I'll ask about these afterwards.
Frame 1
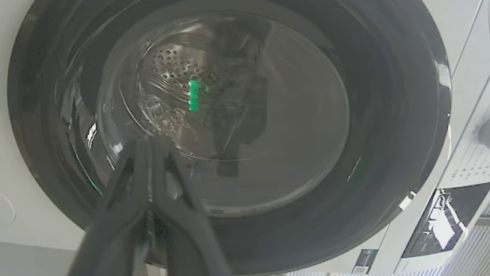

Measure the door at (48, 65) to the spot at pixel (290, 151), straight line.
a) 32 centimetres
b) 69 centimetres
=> a
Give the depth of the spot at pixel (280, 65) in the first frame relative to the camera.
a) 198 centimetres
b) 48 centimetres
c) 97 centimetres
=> b
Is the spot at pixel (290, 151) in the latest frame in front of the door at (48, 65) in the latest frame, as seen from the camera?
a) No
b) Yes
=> a
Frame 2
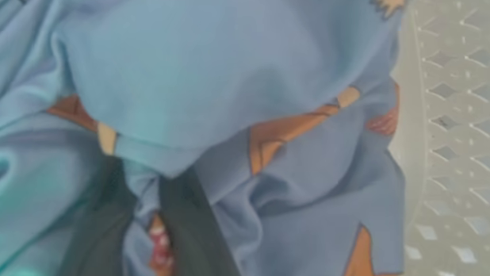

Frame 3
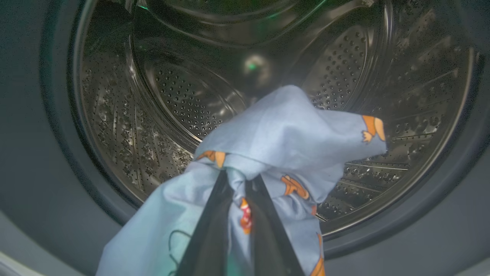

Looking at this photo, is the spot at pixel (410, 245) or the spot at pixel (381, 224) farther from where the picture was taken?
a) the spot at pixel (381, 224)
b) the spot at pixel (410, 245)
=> a
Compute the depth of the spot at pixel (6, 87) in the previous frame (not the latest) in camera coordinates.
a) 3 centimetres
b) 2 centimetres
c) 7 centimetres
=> c
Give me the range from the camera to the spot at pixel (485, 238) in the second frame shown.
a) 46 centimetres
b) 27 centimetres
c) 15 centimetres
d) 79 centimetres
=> c
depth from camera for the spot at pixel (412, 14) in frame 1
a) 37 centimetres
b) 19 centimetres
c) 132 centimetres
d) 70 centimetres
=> a
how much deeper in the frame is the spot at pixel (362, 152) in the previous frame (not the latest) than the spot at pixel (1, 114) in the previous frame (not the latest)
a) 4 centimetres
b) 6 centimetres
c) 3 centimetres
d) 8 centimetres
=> a
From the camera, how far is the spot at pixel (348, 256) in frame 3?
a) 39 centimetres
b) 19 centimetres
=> b
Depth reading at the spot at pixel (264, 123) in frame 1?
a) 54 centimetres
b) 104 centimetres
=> a
